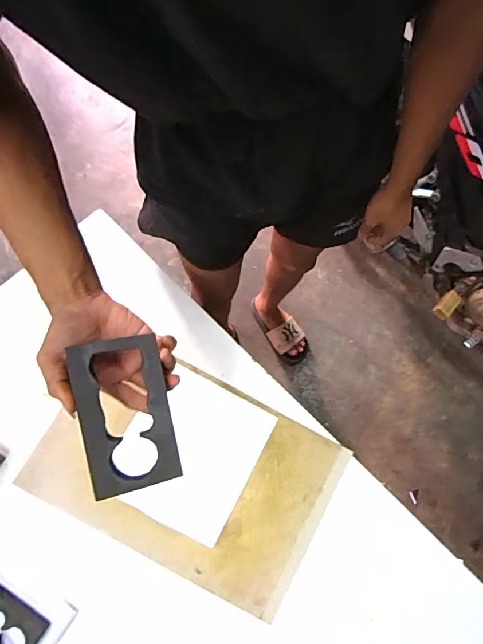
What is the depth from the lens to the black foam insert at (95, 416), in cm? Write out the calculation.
Edges: (109, 339), (141, 489)
Physical span across the view: about 14.8 cm
Span in pixels = sqrt((141 - 109)^2 + (489 - 339)^2) = 153 px
Focal length: about 400 px
Depth = focal length * physical span / span in pixels = 400 * 14.8 / 153 = 38.7 cm
